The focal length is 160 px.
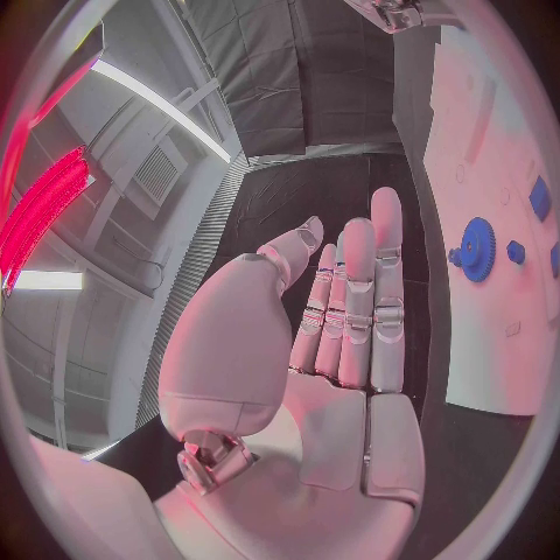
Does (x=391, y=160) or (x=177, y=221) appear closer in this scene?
(x=391, y=160)

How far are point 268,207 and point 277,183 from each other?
201 mm

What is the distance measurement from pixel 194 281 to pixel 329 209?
1001 mm

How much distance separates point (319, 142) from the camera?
1.02m

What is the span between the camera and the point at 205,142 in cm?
129.1

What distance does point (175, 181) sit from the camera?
1437 mm

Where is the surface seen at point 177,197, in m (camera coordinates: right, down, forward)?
(-1.235, -0.783, 1.525)

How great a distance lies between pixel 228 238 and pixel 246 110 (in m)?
0.85

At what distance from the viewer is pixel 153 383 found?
34.49 inches

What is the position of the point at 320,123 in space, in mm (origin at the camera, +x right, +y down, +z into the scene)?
(263, -897, 897)

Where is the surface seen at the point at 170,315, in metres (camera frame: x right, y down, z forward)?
(-0.876, 0.217, 1.045)

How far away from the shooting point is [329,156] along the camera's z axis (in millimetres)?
1007

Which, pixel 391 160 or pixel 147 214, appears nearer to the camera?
pixel 391 160

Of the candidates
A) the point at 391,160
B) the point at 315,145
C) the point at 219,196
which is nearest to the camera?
the point at 391,160

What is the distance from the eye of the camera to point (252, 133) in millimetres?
1105

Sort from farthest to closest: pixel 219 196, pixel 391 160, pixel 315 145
pixel 219 196, pixel 315 145, pixel 391 160

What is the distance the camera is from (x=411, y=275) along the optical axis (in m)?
0.58

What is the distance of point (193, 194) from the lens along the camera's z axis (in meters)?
1.53

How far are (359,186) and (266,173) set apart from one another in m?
0.78

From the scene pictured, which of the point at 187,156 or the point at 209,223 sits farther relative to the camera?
the point at 187,156

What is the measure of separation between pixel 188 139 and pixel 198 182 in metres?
0.66

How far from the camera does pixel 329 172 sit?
3.103ft

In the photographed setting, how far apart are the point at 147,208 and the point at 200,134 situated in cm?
82.3
